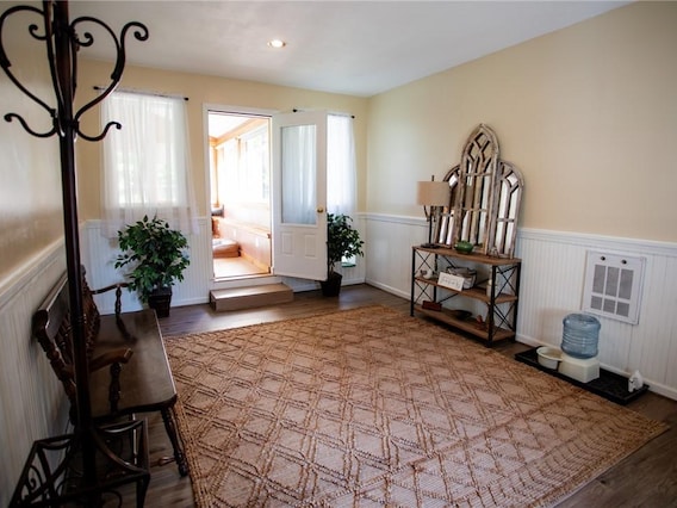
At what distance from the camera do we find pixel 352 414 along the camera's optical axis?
8.17 ft

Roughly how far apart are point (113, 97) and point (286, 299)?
283 cm

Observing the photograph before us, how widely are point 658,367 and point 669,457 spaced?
0.84 metres

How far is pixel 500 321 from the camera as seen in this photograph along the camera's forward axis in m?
3.78

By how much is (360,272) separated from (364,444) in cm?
376

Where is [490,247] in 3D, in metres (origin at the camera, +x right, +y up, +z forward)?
(1.41, 0.06, 3.66)

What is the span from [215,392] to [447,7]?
311 cm

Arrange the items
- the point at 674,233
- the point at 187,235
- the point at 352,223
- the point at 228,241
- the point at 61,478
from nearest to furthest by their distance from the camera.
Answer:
the point at 61,478 → the point at 674,233 → the point at 187,235 → the point at 352,223 → the point at 228,241

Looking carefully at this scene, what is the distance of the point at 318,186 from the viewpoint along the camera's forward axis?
4.90 meters

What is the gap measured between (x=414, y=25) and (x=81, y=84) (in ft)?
10.7

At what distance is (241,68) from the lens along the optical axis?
14.2 ft

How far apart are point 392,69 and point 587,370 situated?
3.37 metres

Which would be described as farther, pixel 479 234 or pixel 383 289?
pixel 383 289

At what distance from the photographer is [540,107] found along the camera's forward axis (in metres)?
3.31

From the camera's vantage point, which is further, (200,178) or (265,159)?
(265,159)

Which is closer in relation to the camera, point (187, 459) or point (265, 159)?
point (187, 459)

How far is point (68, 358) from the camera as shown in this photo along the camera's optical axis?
1.90m

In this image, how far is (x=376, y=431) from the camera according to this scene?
2312 mm

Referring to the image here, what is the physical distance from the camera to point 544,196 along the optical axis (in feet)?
11.0

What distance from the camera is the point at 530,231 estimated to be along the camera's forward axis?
3.45m

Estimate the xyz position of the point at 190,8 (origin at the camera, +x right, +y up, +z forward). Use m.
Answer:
(-1.06, 1.75, 2.90)

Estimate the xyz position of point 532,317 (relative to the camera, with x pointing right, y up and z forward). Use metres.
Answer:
(1.73, -0.57, 3.52)

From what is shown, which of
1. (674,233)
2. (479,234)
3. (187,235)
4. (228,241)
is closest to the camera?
(674,233)
